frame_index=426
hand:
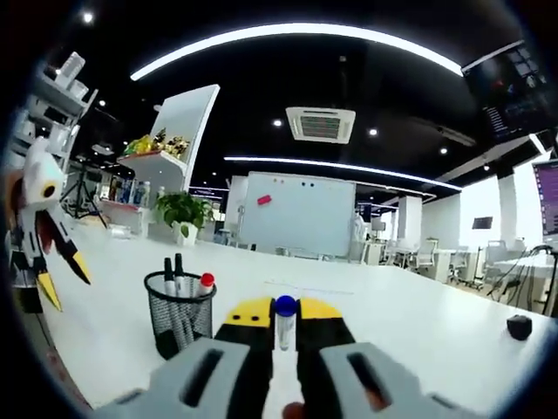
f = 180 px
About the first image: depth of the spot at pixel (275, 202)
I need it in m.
1.46
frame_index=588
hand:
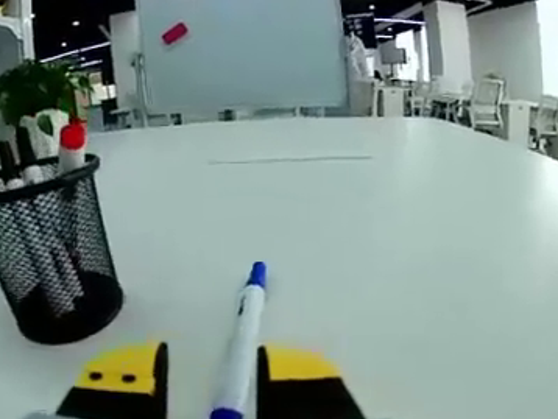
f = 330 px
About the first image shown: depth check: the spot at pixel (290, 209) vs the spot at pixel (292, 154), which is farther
spot at pixel (292, 154)
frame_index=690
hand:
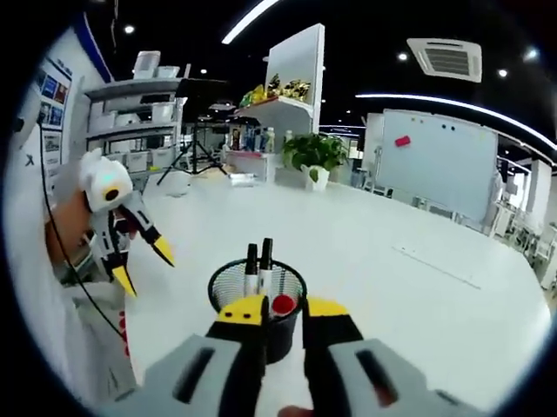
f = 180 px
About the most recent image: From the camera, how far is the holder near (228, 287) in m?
0.16
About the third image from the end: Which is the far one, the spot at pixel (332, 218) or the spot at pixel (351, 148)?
spot at pixel (351, 148)
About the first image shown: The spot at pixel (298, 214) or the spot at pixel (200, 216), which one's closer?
spot at pixel (200, 216)
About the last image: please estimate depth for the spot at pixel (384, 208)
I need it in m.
0.75
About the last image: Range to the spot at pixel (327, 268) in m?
0.34
